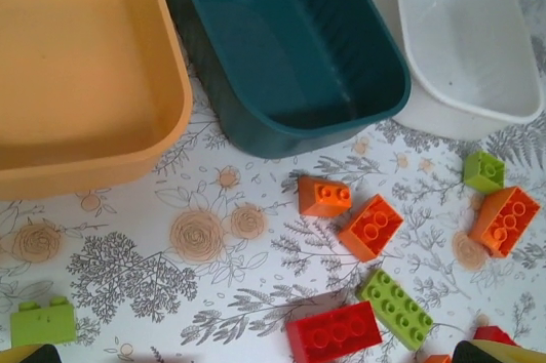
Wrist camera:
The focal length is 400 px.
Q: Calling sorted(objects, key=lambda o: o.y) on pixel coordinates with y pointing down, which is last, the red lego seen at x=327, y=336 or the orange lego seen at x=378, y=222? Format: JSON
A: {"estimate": "the red lego"}
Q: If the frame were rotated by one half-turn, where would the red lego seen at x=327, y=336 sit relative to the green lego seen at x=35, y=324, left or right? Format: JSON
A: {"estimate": "left"}
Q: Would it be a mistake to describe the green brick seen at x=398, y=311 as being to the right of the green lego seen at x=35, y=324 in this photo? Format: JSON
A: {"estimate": "no"}
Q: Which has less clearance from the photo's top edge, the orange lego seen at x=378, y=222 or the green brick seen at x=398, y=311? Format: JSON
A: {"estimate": "the orange lego"}
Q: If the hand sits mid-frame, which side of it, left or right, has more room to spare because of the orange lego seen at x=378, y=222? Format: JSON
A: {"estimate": "left"}
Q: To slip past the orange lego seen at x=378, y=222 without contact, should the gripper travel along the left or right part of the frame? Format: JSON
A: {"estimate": "left"}
